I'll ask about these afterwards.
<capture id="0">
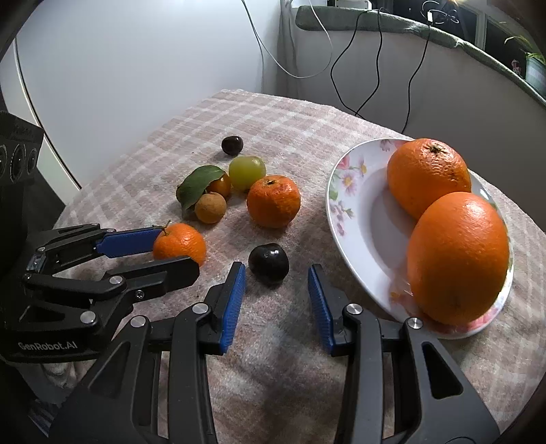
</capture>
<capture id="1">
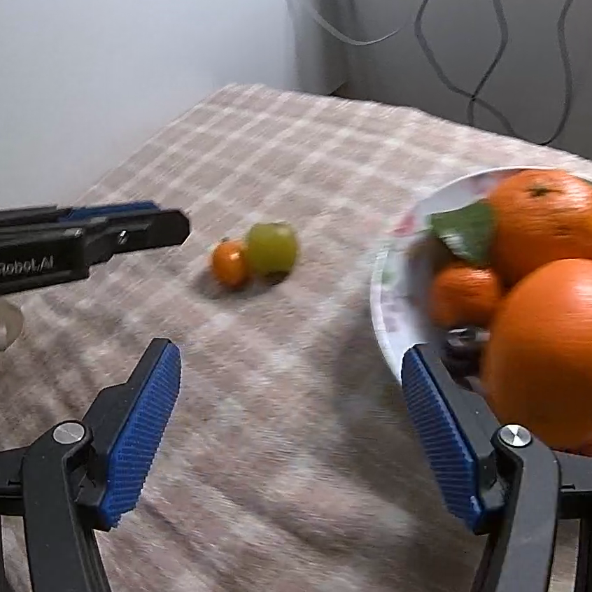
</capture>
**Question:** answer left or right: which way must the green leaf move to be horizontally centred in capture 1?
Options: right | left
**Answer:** left

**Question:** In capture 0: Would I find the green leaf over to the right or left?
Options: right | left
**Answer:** left

